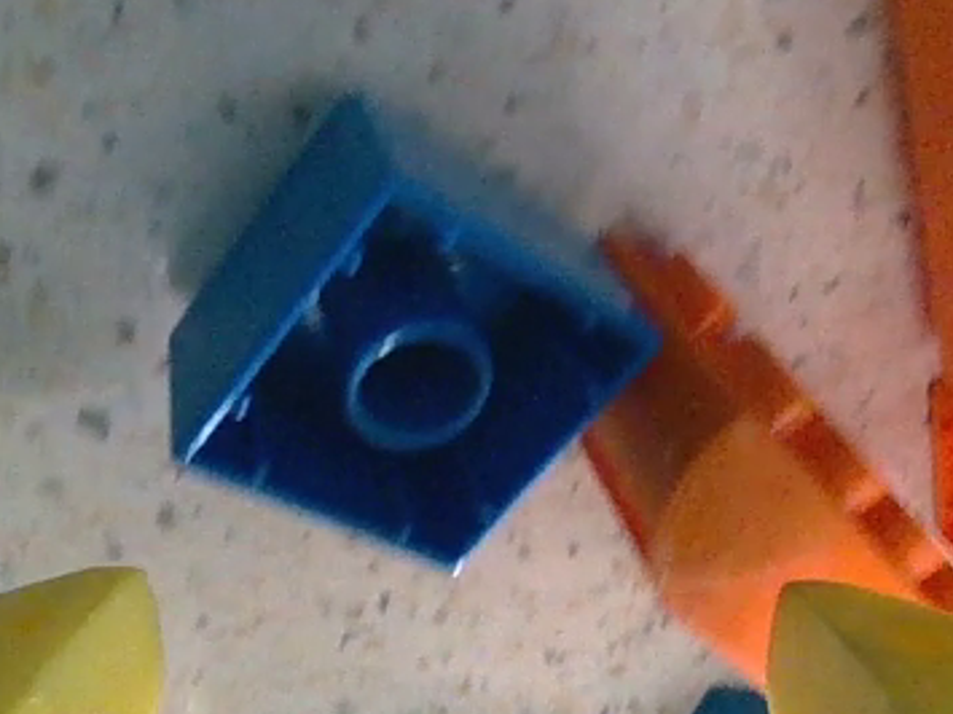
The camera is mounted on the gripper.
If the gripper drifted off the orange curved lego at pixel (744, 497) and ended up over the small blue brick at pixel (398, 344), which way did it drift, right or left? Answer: Left
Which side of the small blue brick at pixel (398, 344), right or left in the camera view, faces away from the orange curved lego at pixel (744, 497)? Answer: Left
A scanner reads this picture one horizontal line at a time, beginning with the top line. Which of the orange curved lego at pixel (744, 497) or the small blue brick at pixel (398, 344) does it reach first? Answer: The small blue brick
